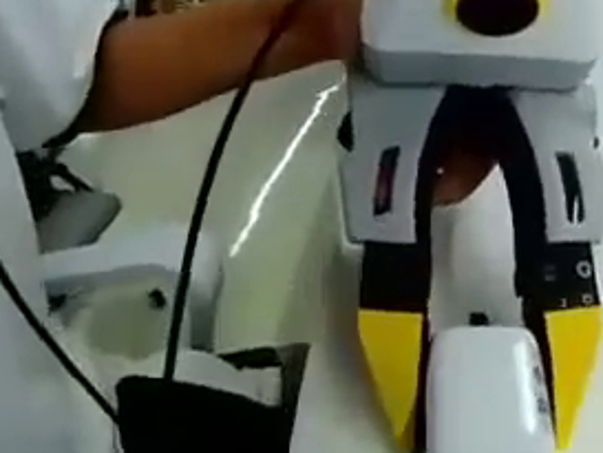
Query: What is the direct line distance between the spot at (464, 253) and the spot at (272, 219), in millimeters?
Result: 1557 mm
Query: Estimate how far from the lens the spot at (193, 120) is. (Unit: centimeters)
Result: 277.1 cm
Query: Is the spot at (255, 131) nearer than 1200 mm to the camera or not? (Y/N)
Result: N
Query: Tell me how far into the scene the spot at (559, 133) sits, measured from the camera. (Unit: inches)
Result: 5.6 in
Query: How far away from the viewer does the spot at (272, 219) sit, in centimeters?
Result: 176.4 cm
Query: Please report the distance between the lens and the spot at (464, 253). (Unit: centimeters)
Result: 21.9 cm
